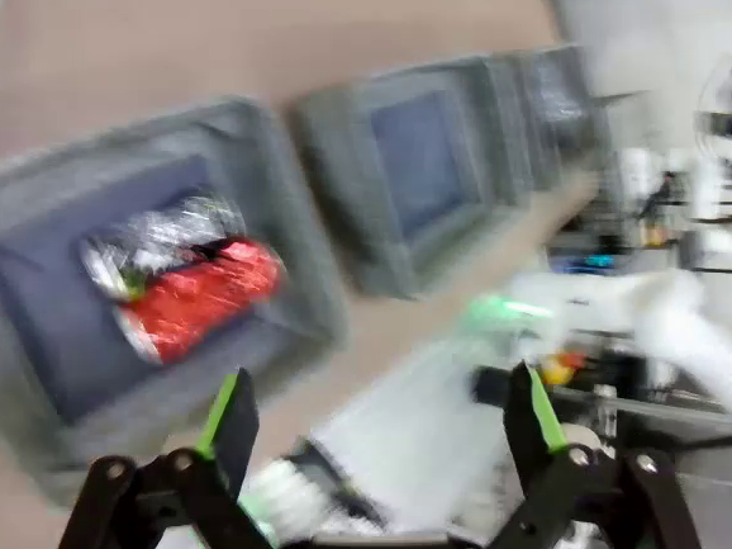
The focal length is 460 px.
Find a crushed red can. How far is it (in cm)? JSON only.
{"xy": [191, 299], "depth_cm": 33.2}
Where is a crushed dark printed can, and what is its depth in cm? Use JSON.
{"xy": [120, 258], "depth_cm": 29.6}
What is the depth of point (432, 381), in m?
0.802
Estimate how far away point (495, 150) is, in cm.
60.0
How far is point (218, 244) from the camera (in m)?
0.351
